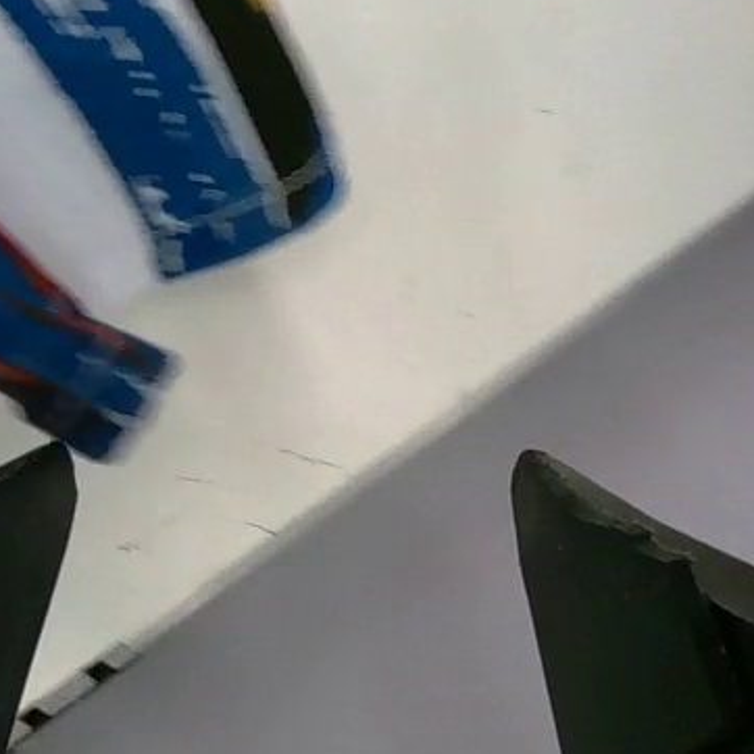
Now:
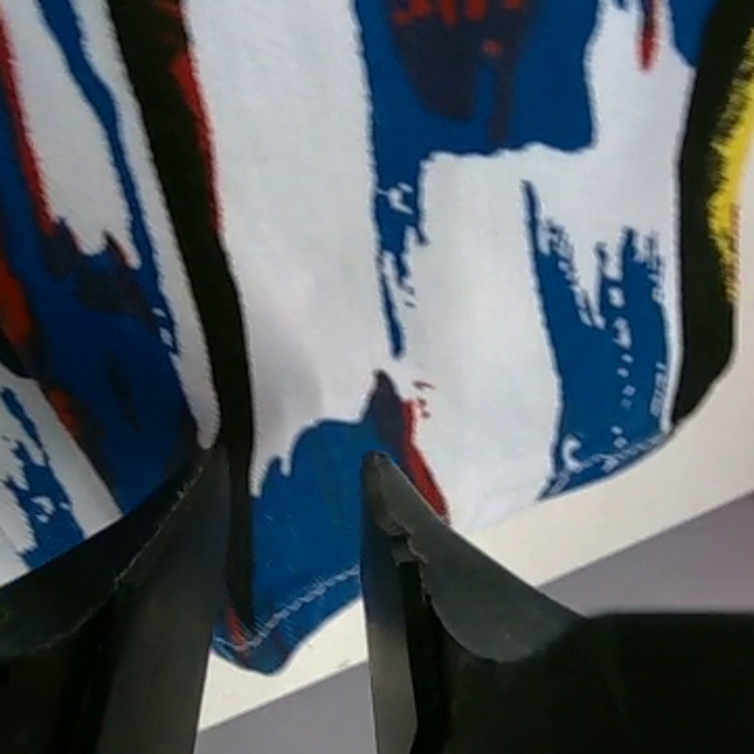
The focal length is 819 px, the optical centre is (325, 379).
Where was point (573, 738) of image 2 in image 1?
on the gripper
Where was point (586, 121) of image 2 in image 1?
out of view
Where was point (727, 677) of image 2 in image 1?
on the gripper
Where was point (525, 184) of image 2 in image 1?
out of view
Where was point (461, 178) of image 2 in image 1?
out of view
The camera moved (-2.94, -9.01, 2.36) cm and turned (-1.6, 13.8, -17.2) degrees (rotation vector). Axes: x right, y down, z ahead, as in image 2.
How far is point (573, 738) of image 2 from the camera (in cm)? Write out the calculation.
Same point in image 1: it moves with the camera, so can't triangulate
Estimated depth: about 3.6 cm
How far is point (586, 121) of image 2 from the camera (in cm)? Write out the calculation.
Same point in image 1: out of view, so can't triangulate
Estimated depth: about 14.4 cm
